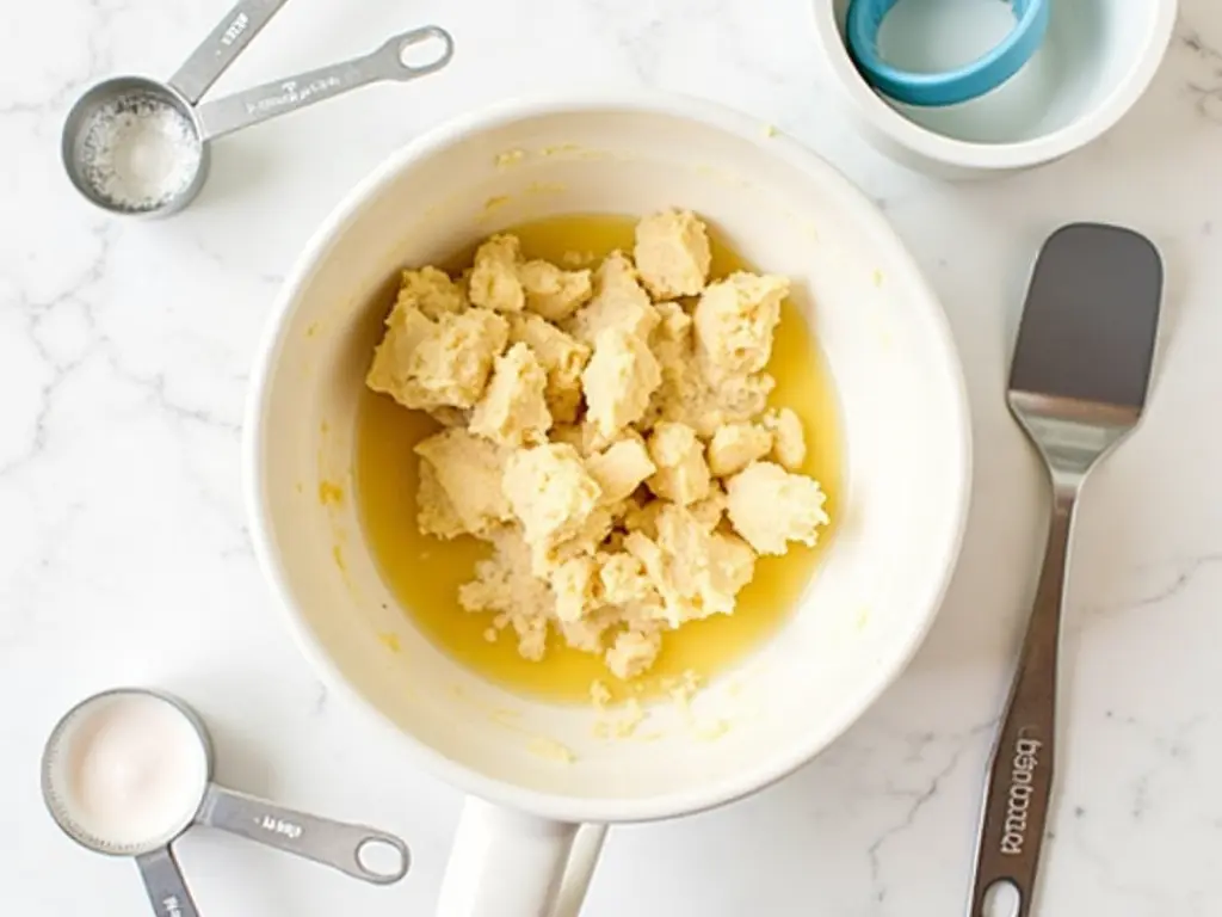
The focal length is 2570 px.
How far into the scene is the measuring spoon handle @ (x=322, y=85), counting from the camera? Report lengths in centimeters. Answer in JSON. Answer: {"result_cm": 71}
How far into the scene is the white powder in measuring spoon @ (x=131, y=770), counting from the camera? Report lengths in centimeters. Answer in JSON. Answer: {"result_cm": 72}
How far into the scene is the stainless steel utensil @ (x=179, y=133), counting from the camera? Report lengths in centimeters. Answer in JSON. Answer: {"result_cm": 73}
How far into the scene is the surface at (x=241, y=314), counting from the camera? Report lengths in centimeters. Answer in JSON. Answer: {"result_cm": 72}
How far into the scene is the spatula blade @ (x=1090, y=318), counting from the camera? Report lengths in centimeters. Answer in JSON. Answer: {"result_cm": 71}
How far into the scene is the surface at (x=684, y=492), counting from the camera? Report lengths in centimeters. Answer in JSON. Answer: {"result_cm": 68}
